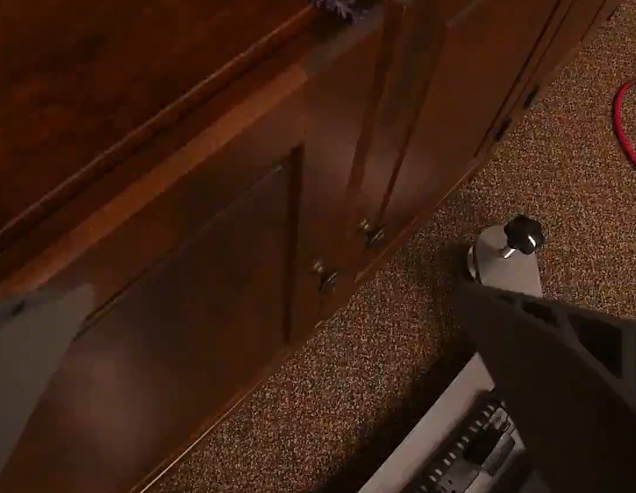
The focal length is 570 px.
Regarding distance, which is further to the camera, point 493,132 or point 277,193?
point 493,132

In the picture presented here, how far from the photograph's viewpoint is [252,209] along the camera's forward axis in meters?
0.316

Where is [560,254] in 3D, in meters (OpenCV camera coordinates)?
(0.438, 0.021, 1.042)

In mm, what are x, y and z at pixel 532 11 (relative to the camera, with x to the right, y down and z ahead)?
(208, -216, 510)

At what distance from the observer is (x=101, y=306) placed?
0.256 m

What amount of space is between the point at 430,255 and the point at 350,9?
2.660ft

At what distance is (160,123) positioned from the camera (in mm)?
222

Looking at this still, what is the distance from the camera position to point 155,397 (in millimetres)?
453

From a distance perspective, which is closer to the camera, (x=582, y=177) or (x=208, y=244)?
(x=208, y=244)

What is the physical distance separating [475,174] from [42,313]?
1.036m

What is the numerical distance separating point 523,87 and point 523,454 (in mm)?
503

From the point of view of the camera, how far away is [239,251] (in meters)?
0.348

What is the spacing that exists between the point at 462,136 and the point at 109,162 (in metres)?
0.528

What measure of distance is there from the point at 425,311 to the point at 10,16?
85.4 centimetres

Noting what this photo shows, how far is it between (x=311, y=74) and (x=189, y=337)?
0.225 meters

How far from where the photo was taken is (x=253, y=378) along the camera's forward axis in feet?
2.468

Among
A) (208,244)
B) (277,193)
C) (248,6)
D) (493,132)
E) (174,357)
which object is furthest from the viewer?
(493,132)

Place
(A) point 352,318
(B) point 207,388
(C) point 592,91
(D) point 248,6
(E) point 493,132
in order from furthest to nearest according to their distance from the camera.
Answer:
(C) point 592,91, (A) point 352,318, (E) point 493,132, (B) point 207,388, (D) point 248,6

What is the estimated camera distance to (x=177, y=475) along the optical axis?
0.878 m

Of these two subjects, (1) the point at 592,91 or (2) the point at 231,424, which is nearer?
(2) the point at 231,424

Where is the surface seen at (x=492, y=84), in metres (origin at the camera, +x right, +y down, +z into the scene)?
(0.191, -0.168, 0.594)

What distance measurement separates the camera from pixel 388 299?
0.994m

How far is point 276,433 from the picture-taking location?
2.988 feet
